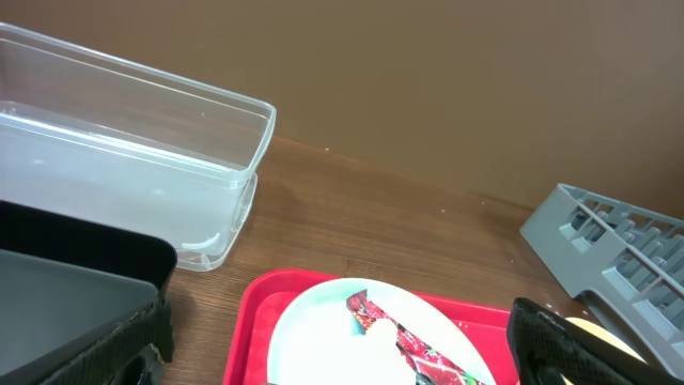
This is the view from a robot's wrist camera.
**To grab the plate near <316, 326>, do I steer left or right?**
left

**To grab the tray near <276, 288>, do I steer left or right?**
left

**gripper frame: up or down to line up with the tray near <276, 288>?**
down

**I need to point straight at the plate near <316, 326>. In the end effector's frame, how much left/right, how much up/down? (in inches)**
left by 0.8, down by 5.9

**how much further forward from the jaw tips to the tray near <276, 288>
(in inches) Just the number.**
6.6

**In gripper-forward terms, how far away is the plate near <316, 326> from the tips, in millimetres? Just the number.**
135

